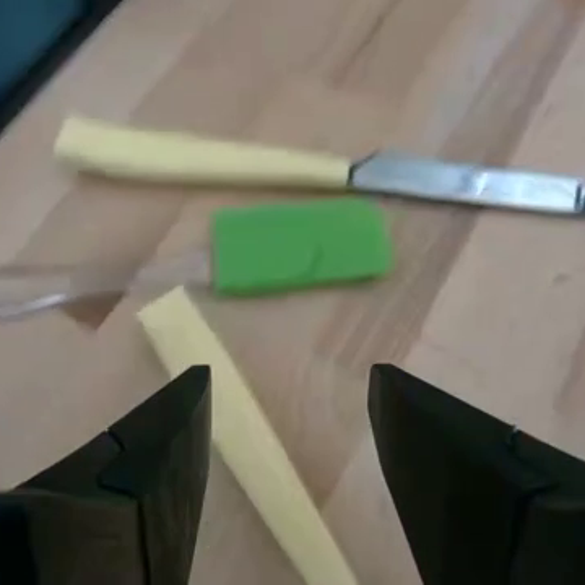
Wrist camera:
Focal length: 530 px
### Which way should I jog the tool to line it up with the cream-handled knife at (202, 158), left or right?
Left!

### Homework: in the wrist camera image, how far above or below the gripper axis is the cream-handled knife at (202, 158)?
Nudge it 35 millimetres up.

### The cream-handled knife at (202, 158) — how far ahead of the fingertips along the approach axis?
It's 105 millimetres.

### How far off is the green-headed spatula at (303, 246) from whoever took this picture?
183 millimetres, roughly.

